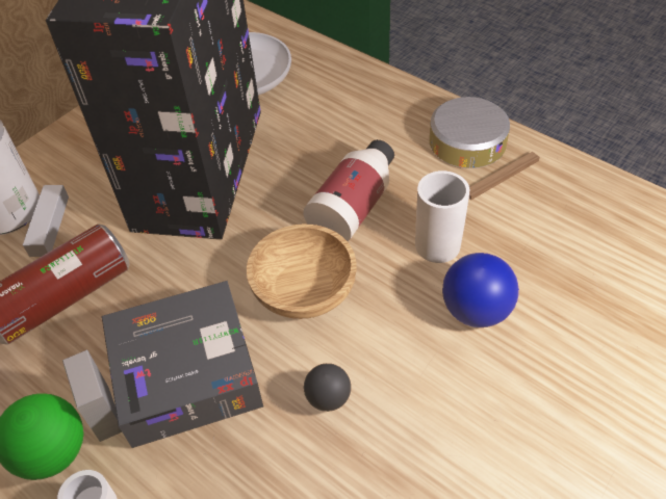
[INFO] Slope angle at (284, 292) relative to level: 0°
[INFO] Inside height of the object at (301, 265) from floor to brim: 3cm
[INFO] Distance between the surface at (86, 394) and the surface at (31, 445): 5cm
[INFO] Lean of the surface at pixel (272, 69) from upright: 90°
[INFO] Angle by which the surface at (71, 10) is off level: 0°
